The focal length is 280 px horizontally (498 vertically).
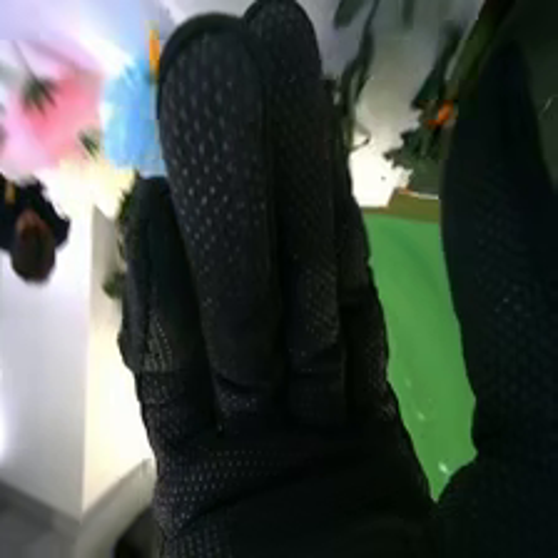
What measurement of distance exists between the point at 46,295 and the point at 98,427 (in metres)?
0.898

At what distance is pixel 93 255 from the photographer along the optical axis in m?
2.681

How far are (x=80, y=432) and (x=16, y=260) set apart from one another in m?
1.413

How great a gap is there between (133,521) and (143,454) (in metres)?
0.458

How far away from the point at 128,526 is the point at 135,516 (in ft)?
0.424

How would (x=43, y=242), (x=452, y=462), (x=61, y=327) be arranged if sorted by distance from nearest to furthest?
1. (x=452, y=462)
2. (x=43, y=242)
3. (x=61, y=327)

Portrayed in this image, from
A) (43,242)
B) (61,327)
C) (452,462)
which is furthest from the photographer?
(61,327)

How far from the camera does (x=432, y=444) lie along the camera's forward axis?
3.611 feet

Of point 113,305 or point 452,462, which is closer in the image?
point 452,462

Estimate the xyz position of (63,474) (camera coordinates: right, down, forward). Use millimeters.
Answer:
(-2194, 1116, 2804)

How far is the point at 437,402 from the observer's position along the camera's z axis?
3.583ft

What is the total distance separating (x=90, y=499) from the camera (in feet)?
9.511

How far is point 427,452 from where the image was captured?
110.7 cm

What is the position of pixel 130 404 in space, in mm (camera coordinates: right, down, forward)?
(-1768, 840, 3276)

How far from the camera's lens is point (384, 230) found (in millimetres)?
1144

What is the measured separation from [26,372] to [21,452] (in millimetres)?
478

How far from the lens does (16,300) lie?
9.209 feet

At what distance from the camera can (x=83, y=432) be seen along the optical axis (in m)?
2.753

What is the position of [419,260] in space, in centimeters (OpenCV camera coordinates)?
(54.5, -3.8, 110.9)

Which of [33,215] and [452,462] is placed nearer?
[452,462]

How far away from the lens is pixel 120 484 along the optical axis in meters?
3.264

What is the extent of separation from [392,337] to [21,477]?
12.197 feet

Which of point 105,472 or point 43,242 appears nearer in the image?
point 43,242
